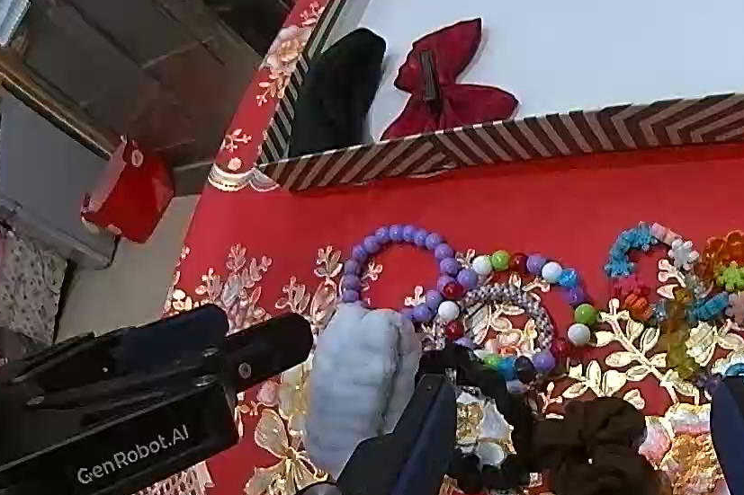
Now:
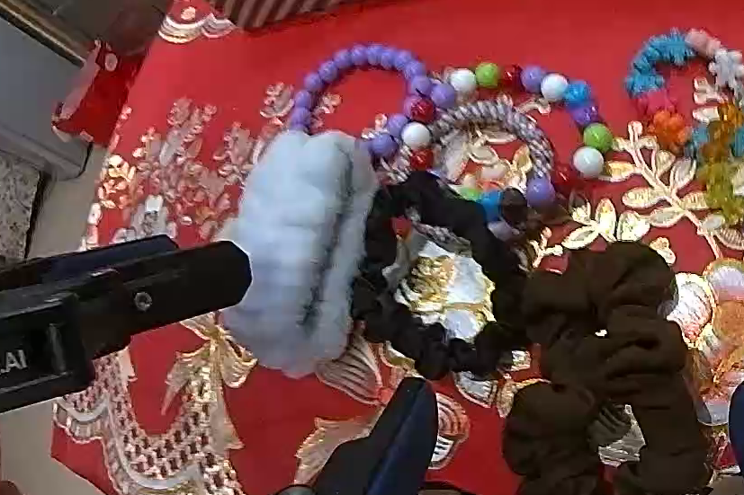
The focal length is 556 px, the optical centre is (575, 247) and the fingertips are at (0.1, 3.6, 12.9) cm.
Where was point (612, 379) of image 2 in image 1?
out of view
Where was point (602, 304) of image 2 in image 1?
[590, 442]
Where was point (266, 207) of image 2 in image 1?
[336, 369]
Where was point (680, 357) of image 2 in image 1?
[647, 478]
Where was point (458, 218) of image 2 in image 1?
[485, 383]
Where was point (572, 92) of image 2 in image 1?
[565, 277]
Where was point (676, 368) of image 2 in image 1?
[640, 488]
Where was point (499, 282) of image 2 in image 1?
[517, 426]
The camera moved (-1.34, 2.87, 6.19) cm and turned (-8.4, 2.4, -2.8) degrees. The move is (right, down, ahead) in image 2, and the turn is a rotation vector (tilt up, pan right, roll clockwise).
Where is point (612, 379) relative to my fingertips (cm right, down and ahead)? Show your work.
Match in image 1: out of view, so can't triangulate
Estimated depth ≈ 14.0 cm
Right of the camera = (x - centre x) * depth / focal length = (612 - 575) * 14.0 / 556 = 0.9 cm
Down from the camera = (y - centre y) * depth / focal length = (379 - 247) * 14.0 / 556 = 3.3 cm
Offset = (right, down, depth) - fingertips = (0.9, 3.3, 14.0) - (0.1, 3.6, 12.9) = (0.8, -0.3, 1.1) cm
Between the fingers? maybe
